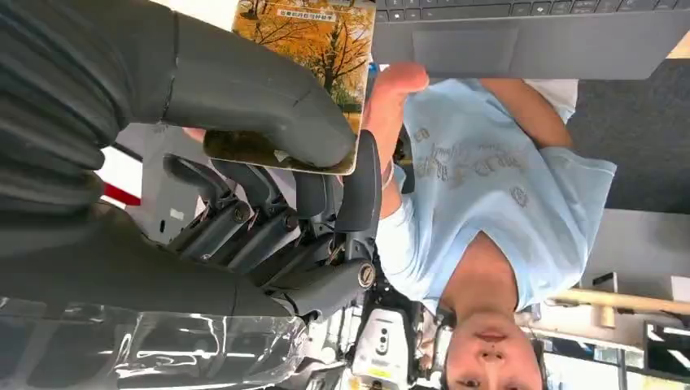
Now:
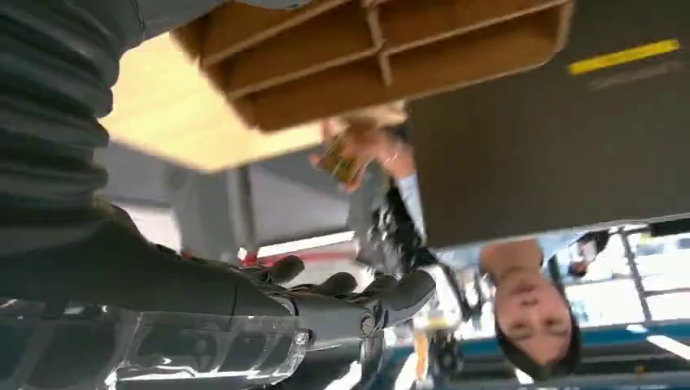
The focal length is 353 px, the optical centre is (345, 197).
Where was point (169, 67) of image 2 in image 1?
out of view
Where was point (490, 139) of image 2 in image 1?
out of view
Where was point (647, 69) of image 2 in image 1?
out of view
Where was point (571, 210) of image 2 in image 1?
out of view
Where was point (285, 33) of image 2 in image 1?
out of view
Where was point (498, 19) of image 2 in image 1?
out of view
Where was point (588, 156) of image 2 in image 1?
out of view
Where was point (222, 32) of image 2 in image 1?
out of view
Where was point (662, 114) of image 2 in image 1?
out of view
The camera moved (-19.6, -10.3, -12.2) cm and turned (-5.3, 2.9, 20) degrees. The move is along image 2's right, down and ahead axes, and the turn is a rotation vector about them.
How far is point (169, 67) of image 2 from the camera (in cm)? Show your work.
Match in image 1: out of view, so can't triangulate
Estimated depth ≈ 36.4 cm
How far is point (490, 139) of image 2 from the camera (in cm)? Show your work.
Match in image 1: out of view, so can't triangulate
Estimated depth ≈ 28.2 cm
